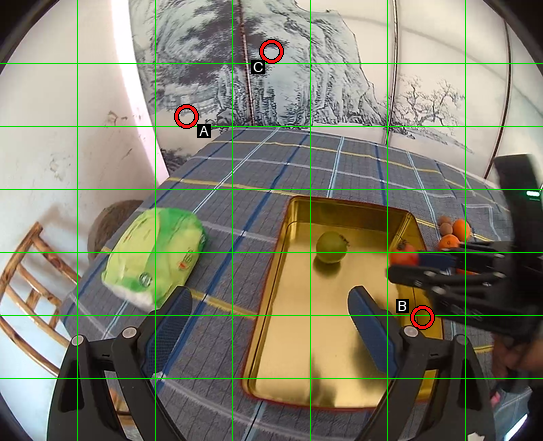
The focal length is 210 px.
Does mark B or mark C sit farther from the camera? Mark C
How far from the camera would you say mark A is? 0.719 m
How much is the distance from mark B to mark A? 0.942 m
